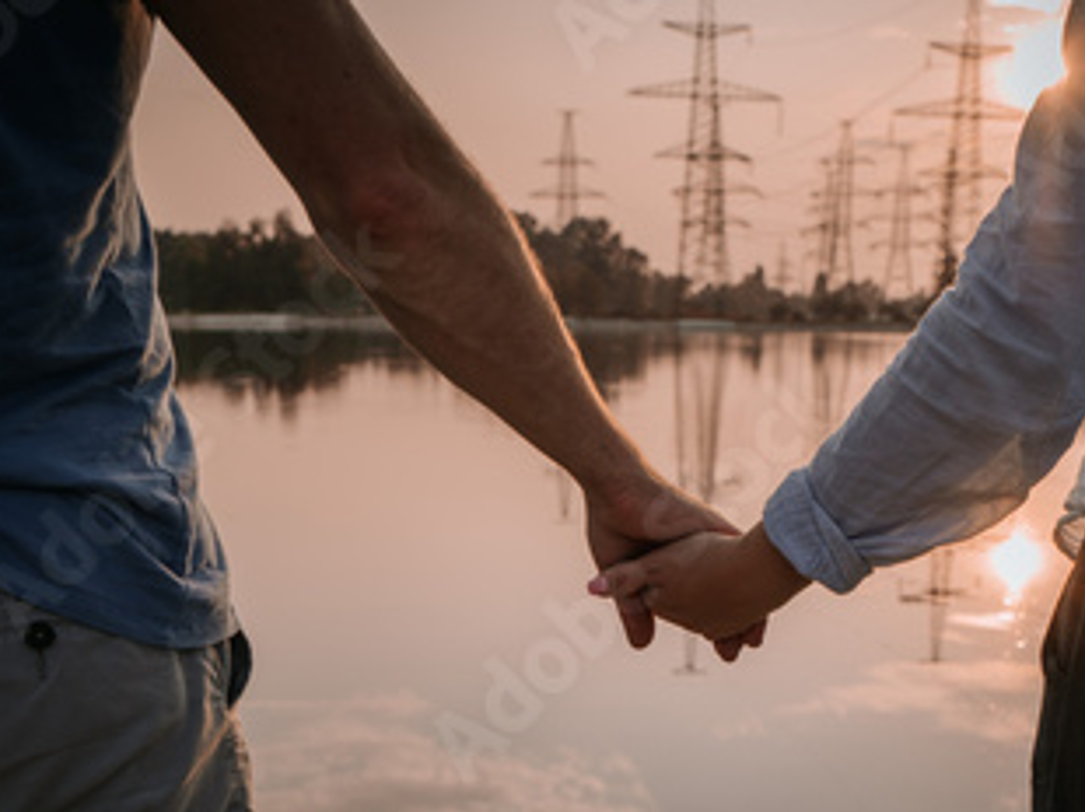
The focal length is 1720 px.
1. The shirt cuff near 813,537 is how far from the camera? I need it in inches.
Somewhere near 51.1 in.
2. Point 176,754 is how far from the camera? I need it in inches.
Somewhere near 48.2 in.
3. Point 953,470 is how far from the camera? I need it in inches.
Somewhere near 48.4 in.
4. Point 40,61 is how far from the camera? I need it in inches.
Somewhere near 43.2 in.
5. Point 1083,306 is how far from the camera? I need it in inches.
Somewhere near 45.0 in.
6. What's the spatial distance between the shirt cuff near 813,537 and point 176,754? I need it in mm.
~491 mm
